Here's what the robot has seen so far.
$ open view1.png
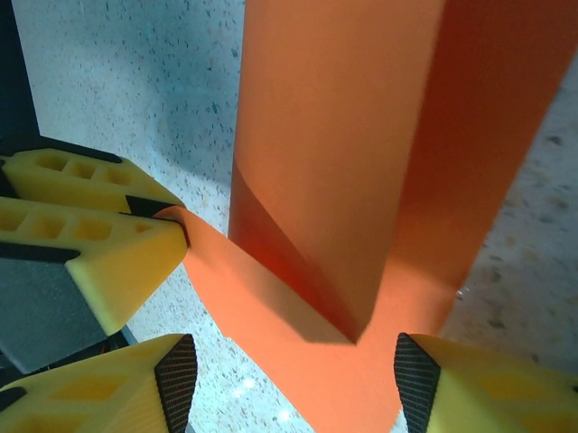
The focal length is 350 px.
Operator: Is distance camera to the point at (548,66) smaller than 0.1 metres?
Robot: yes
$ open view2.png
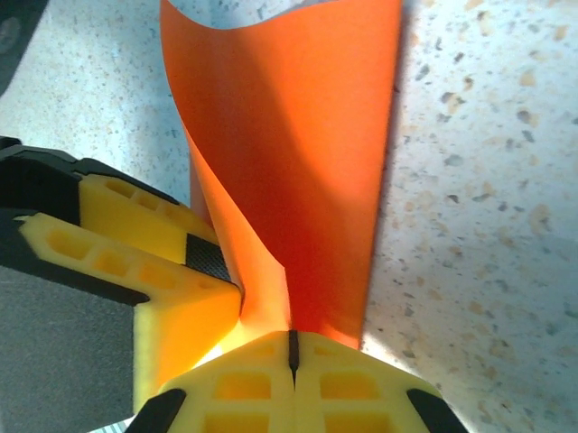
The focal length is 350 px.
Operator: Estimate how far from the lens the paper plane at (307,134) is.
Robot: 0.098 metres
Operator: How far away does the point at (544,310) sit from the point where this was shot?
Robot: 0.069 metres
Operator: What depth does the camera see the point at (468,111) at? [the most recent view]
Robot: 0.072 metres
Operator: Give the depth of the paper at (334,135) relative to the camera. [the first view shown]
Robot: 0.102 metres
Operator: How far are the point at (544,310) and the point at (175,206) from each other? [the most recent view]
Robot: 0.123 metres
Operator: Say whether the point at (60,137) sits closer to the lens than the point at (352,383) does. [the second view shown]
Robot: no
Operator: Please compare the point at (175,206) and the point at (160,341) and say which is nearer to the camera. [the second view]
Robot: the point at (160,341)
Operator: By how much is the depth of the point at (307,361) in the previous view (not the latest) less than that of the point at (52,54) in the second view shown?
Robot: 0.125 metres
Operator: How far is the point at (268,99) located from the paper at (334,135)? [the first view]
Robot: 0.031 metres
